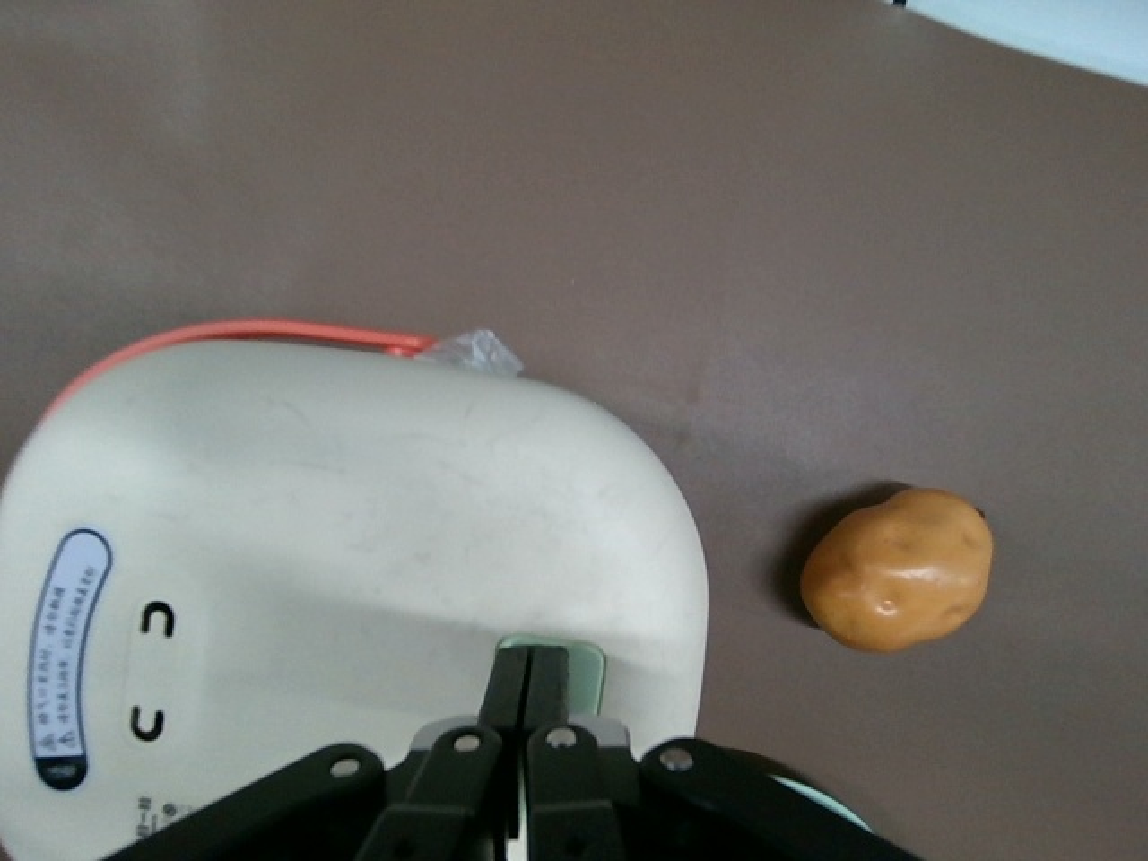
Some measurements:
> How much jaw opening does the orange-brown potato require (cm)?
8.9 centimeters.
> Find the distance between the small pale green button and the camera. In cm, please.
16.4 centimeters.
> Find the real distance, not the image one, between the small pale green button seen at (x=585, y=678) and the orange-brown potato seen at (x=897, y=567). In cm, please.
19.5 centimeters.
